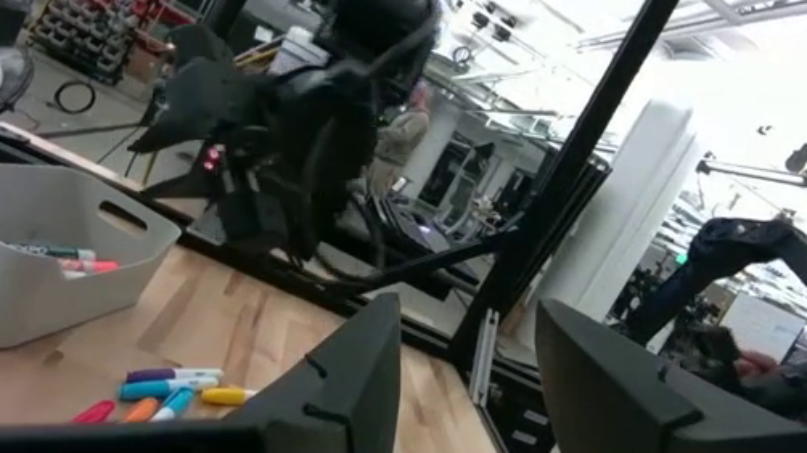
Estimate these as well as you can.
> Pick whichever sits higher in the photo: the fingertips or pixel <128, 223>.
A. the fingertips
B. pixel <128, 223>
B.
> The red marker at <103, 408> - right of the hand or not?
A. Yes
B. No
B.
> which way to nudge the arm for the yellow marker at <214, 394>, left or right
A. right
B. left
B.
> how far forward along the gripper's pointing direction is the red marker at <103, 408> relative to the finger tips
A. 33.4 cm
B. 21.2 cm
B.
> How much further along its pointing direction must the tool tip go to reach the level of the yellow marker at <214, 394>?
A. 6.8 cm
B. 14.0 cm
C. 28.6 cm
C.
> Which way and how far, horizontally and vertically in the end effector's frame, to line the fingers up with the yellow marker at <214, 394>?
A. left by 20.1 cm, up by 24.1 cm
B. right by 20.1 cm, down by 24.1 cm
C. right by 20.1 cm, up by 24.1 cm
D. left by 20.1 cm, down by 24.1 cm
D.
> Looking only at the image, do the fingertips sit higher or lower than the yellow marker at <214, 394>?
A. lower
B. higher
B.
